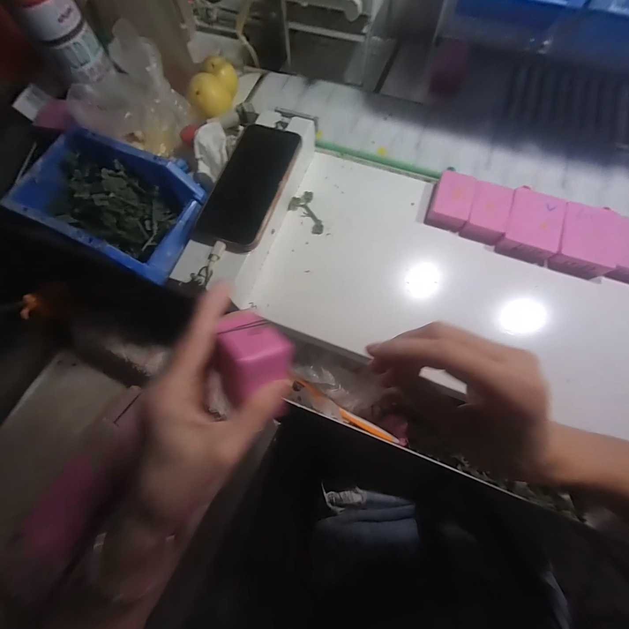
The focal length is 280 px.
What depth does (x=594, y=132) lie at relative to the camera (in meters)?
0.392

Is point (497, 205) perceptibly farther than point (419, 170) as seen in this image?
No

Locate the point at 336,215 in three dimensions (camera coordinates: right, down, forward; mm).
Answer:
(29, -130, 365)

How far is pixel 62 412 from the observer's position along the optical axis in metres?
0.430

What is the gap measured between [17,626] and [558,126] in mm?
935

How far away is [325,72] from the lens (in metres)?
0.492

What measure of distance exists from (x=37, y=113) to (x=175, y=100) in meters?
0.180

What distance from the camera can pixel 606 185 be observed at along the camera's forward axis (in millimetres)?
346

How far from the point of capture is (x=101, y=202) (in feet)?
0.989

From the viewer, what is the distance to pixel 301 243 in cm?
35.5

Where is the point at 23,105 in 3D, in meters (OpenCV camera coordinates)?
(-0.365, -0.263, 0.350)

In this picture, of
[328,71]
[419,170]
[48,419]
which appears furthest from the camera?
[328,71]

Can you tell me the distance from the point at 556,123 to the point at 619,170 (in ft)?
0.356

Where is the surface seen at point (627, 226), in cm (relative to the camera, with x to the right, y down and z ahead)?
(34.6, -9.7, 30.8)

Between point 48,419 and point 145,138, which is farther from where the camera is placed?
point 48,419

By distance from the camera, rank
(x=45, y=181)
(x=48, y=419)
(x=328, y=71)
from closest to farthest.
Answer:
(x=45, y=181)
(x=48, y=419)
(x=328, y=71)

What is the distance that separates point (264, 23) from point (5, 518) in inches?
32.43

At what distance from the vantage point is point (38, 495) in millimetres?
392

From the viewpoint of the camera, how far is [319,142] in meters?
0.396

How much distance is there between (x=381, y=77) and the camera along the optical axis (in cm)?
43.8

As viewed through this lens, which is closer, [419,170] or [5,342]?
[419,170]

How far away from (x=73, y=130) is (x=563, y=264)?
22.96 inches

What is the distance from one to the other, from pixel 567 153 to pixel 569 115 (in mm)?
89
